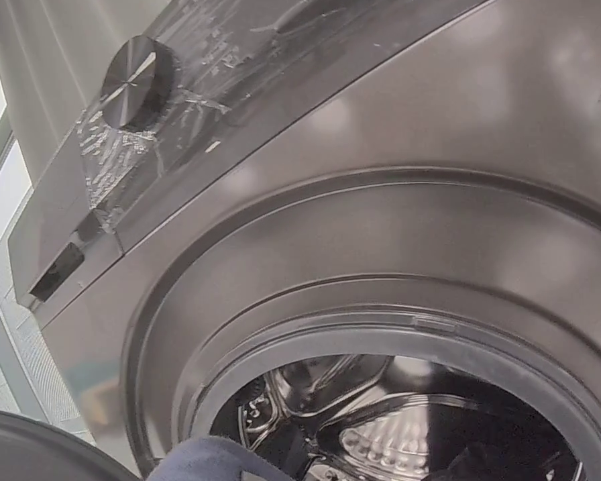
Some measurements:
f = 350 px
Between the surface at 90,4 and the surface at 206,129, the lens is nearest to the surface at 206,129.
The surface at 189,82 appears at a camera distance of 18 centimetres.
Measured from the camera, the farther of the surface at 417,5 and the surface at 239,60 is the surface at 239,60.
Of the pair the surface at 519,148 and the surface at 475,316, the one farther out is the surface at 475,316.
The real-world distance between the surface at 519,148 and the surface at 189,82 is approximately 16 centimetres.
